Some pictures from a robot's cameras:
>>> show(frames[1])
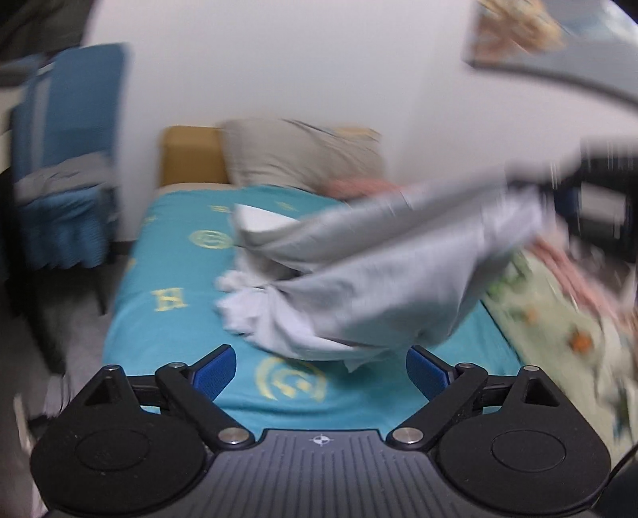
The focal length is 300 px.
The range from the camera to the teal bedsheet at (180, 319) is 35.0 cm.
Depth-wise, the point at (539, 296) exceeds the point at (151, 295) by 12.3 cm.
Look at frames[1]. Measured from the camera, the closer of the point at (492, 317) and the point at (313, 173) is the point at (492, 317).
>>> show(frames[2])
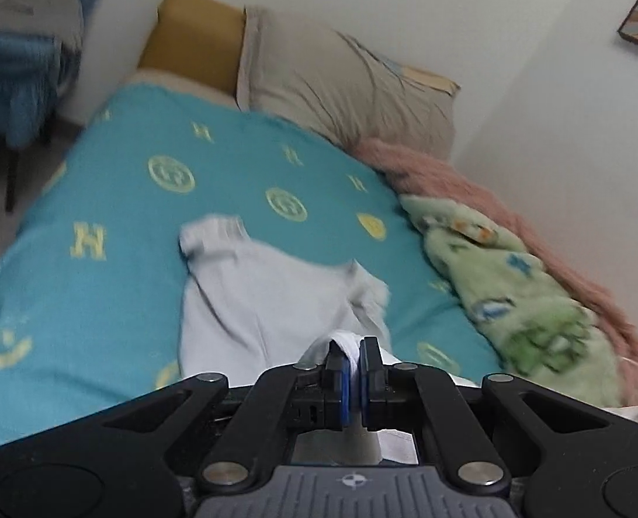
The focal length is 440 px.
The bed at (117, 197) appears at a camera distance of 50.9 cm.
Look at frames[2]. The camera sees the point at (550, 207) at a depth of 109.2 cm.
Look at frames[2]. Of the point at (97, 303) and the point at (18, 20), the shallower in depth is the point at (97, 303).
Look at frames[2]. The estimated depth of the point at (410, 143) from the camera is 113.9 cm.
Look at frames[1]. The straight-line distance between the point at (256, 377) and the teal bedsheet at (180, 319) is 13.7 cm.
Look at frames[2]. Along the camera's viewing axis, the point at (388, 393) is 10.7 cm out.
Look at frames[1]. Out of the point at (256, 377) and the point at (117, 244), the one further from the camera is the point at (117, 244).
